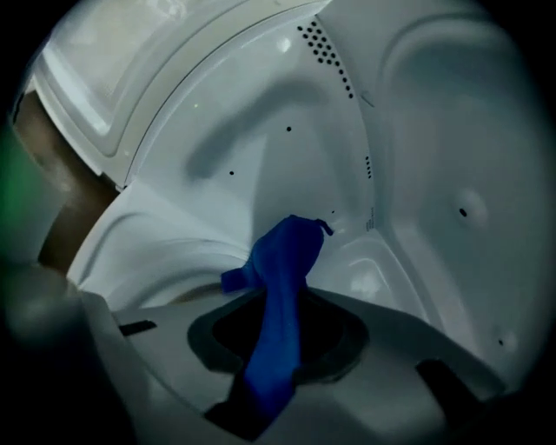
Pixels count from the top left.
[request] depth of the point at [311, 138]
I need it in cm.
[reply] 9.9 centimetres
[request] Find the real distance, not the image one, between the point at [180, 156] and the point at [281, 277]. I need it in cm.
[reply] 11.9 centimetres
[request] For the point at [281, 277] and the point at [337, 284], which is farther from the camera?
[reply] the point at [337, 284]
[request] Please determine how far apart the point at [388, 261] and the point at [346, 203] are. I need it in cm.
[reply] 11.7 centimetres
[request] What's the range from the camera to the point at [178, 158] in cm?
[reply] 7.6 centimetres
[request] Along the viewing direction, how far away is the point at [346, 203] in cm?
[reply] 16.5 centimetres
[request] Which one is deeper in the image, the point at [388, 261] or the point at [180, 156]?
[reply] the point at [388, 261]
